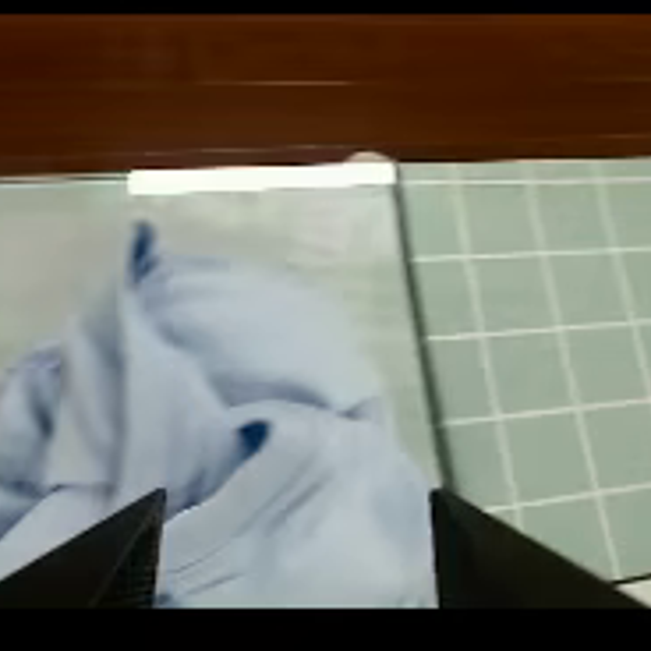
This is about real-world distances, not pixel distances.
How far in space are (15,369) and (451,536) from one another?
289 mm

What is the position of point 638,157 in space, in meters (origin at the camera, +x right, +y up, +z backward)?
(0.212, 0.114, -0.566)

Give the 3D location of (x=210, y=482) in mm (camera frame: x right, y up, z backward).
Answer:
(-57, -79, -401)

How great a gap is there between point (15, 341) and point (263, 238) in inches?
5.84

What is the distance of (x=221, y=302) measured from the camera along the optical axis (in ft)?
1.45

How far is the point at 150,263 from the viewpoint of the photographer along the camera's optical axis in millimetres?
441

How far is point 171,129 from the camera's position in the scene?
47.7cm

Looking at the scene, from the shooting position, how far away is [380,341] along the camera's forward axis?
46.4 centimetres

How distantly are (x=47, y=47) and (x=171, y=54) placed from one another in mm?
72

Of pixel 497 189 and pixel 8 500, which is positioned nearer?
pixel 8 500

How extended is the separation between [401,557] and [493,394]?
11.4cm

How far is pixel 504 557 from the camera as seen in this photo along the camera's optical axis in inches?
6.03

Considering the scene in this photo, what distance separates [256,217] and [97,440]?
16.0 cm

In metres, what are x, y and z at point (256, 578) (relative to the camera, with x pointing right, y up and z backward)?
(-0.034, -0.124, -0.390)

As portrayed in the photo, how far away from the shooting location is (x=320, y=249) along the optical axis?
1.559 feet

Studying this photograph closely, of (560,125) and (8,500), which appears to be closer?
(8,500)

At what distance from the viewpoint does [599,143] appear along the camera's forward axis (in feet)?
1.84

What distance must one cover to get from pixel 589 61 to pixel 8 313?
42.7 centimetres

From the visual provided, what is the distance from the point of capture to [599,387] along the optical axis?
494 millimetres

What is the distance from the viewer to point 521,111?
55.3cm
